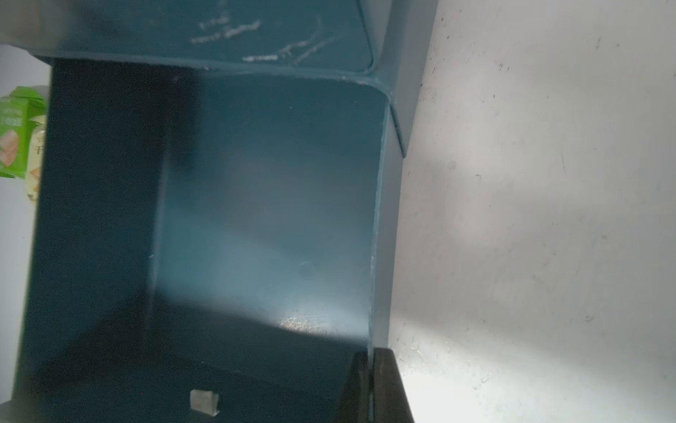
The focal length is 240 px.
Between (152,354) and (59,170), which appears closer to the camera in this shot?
(59,170)

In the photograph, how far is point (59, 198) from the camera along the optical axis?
13.2cm

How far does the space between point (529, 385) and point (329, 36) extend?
0.167 m

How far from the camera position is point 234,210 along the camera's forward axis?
0.520 feet

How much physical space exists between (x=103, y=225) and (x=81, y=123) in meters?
0.055

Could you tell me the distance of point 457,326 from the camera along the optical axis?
129 mm

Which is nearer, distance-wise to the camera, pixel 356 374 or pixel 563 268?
pixel 356 374

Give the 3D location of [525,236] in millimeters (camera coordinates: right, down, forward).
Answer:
(97, 12, 123)

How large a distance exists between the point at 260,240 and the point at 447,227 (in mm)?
111

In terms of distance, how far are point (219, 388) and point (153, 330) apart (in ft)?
0.232

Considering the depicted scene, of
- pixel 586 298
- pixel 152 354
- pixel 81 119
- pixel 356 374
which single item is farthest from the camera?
pixel 152 354

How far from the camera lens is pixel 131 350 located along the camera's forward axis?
0.542 feet

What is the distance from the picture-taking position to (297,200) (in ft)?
0.483

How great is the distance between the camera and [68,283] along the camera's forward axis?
5.44 inches

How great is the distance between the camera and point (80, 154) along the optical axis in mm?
137

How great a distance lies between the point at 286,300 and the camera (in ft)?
0.480

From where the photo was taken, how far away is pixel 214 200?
16.3cm

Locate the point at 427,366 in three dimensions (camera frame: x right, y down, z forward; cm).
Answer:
(5.0, 8.0, 13.2)

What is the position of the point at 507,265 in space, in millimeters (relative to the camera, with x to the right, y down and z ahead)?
(89, 26, 124)

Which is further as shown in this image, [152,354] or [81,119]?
[152,354]

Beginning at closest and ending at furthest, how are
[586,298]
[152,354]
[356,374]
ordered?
[356,374] → [586,298] → [152,354]

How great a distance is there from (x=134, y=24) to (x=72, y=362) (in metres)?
0.178

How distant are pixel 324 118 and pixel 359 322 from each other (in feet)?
0.365
